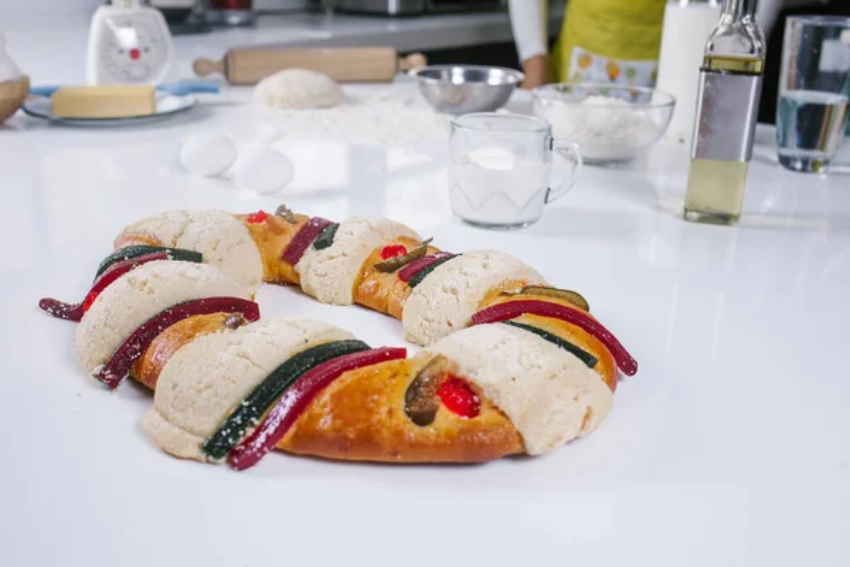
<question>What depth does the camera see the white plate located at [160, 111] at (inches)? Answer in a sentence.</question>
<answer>From the viewpoint of this photo, the white plate located at [160, 111] is 66.2 in away.</answer>
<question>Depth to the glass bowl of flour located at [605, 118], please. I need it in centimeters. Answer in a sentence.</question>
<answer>The z-distance from the camera to the glass bowl of flour located at [605, 118] is 151.9 cm.</answer>
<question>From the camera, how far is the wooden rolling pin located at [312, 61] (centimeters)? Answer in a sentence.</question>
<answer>In this image, the depth of the wooden rolling pin located at [312, 61] is roughly 195.4 cm.</answer>
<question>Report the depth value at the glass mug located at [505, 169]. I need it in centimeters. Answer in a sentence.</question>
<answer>The glass mug located at [505, 169] has a depth from the camera of 130.4 cm.</answer>
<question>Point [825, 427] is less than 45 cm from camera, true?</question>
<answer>No.</answer>
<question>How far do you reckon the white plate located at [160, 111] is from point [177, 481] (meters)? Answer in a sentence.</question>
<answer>The direct distance between the white plate located at [160, 111] and point [177, 481] works out to 0.843 m.</answer>
